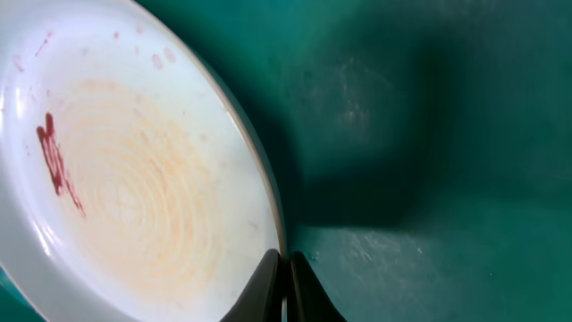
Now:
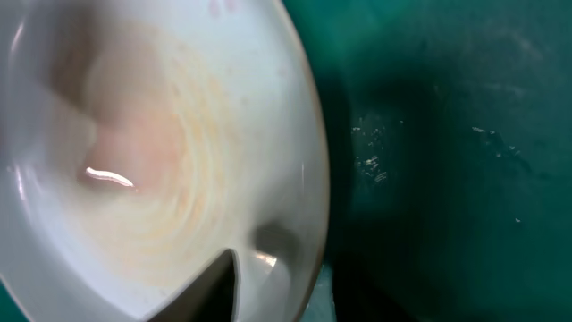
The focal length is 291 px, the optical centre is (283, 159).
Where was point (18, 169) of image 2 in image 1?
out of view
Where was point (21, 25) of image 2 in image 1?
out of view
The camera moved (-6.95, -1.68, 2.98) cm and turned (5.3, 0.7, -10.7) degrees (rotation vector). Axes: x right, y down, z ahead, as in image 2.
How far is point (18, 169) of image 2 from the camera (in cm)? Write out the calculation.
Same point in image 1: out of view, so can't triangulate
Depth by eye: about 15.3 cm
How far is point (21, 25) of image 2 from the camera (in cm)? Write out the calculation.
Same point in image 1: out of view, so can't triangulate
Depth by eye: about 13.4 cm
